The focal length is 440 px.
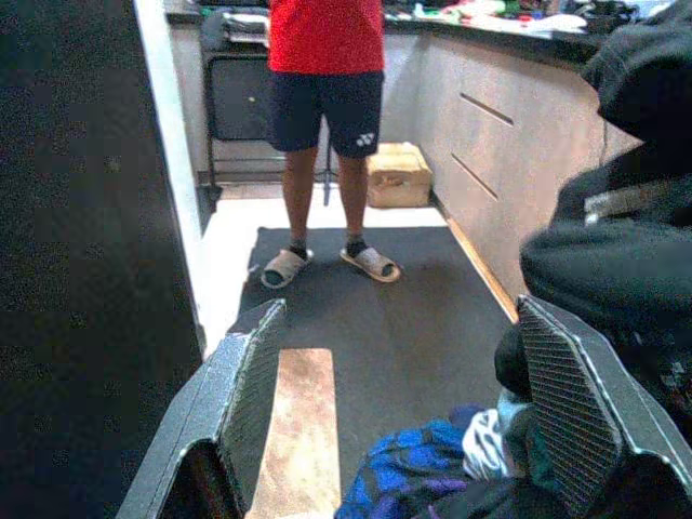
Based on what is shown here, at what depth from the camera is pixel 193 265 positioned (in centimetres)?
105.1

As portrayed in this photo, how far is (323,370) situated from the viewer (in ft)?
3.56

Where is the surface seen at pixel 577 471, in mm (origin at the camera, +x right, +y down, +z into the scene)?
(41, 38, 78)

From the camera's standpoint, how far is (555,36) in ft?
3.34

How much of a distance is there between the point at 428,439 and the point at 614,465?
39.7cm

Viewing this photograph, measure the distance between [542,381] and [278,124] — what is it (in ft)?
3.96

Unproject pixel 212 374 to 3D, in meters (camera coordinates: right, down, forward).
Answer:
(-0.025, 0.021, 0.080)

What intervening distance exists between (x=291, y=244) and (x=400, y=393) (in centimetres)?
60.9

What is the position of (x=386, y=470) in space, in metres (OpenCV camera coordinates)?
(0.035, 0.194, 0.403)

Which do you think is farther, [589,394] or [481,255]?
[481,255]

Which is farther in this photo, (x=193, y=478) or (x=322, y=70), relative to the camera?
(x=322, y=70)

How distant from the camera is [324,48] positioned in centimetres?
109.2

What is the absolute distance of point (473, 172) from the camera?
149.8 cm

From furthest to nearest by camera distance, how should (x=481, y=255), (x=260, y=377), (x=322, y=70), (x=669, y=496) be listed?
1. (x=481, y=255)
2. (x=322, y=70)
3. (x=260, y=377)
4. (x=669, y=496)

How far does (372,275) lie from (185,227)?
618 mm

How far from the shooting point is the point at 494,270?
1.38m

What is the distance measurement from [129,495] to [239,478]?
1.9cm

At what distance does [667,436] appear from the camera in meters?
0.07

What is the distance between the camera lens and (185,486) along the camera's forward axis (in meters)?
0.07

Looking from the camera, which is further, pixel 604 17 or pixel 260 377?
pixel 604 17

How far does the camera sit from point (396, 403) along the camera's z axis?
101.3cm

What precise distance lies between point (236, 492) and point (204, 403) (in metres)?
0.02

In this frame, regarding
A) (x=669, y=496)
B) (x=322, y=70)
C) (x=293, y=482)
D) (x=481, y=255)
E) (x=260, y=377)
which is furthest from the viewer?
(x=481, y=255)
